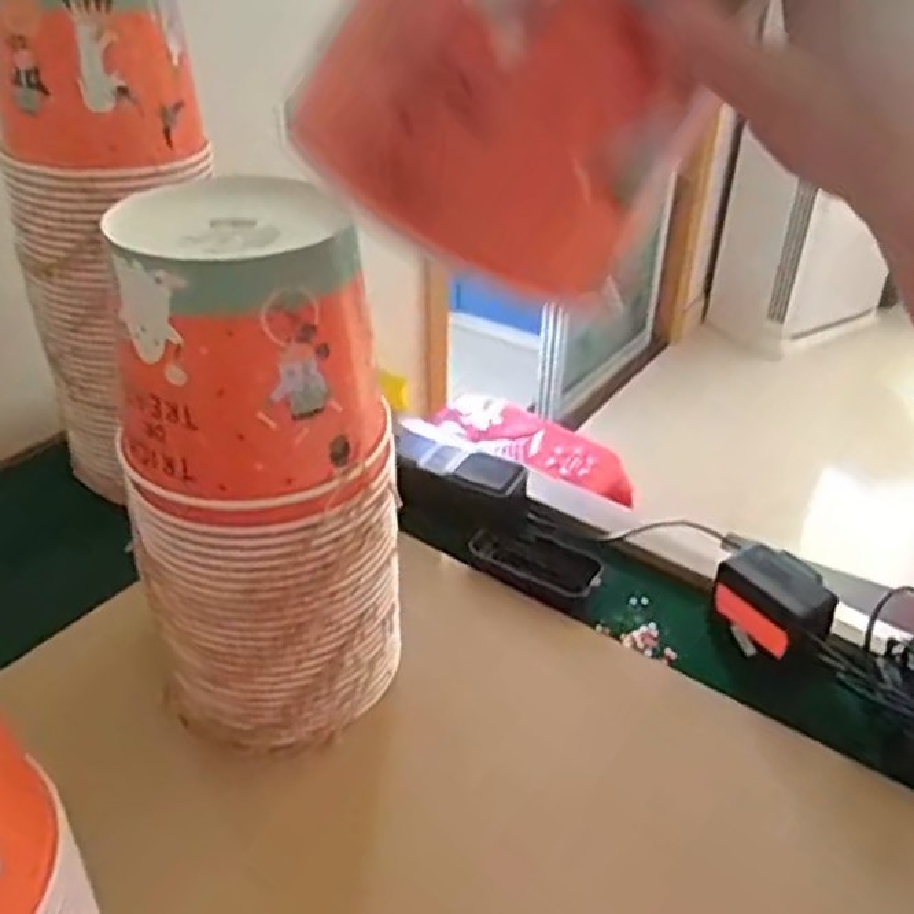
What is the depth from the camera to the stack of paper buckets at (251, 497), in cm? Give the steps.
Edge pixels: (222, 176), (291, 744)
Physical span across the line of sight ≈ 35.1 cm
Span in pixels = sqrt((291 - 222)^2 + (744 - 176)^2) = 572 px
Focal length ≈ 870 px
Distance from the camera = focal length * physical span / span in pixels = 870 * 35.1 / 572 = 53.4 cm
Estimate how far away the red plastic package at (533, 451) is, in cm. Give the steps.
Edge pixels: (440, 409), (633, 490)
Physical span across the line of sight ≈ 28.1 cm
Span in pixels = sqrt((633 - 440)^2 + (490 - 409)^2) = 209 px
Distance from the camera = focal length * physical span / span in pixels = 870 * 28.1 / 209 = 117.0 cm
